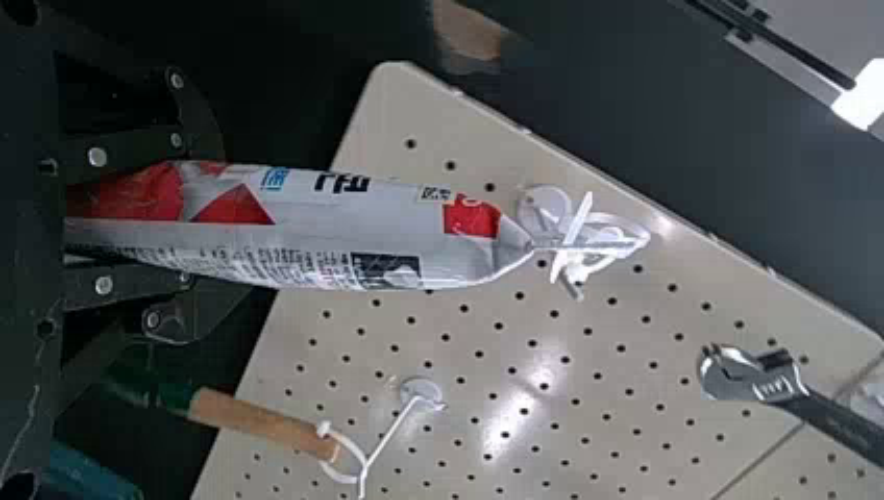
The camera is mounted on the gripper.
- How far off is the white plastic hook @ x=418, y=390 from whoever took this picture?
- 0.358 m, roughly.
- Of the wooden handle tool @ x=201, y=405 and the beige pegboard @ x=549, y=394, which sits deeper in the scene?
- The beige pegboard is further.
